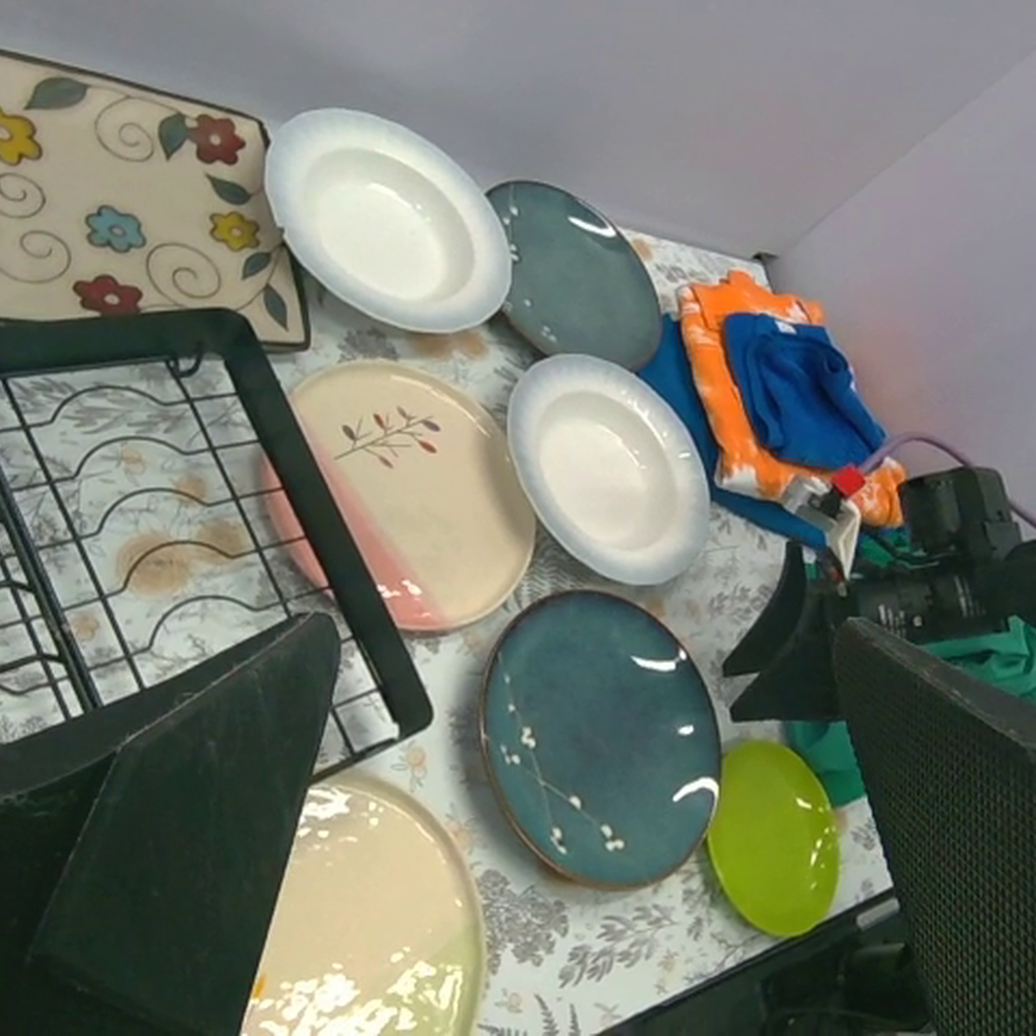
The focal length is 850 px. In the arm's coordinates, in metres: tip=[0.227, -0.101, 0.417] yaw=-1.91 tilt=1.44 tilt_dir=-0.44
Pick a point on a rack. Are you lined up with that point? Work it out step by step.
Rack: at (98, 549)
Spot straight below the gripper: (118, 873)
Gap right in the picture ≈ -0.055 m
Gap up in the picture ≈ 0.168 m
Picture right, in the arm's axes = (cos(yaw), sin(yaw)) = (cos(-1.91), sin(-1.91)) = (-0.333, -0.943)
Picture up, in the arm's axes = (-sin(yaw), cos(yaw)) = (0.943, -0.333)
Move = gap right × picture right + gap up × picture up = -0.055 × (-0.333, -0.943) + 0.168 × (0.943, -0.333) = (0.177, -0.004) m
New position = tip + move = (0.227, -0.101) + (0.177, -0.004) = (0.404, -0.105) m
Length of the move = √(0.177² + (-0.004)²) = 0.177 m
Lined up (within 0.02 m)? 0.177 ≥ 0.02, so no
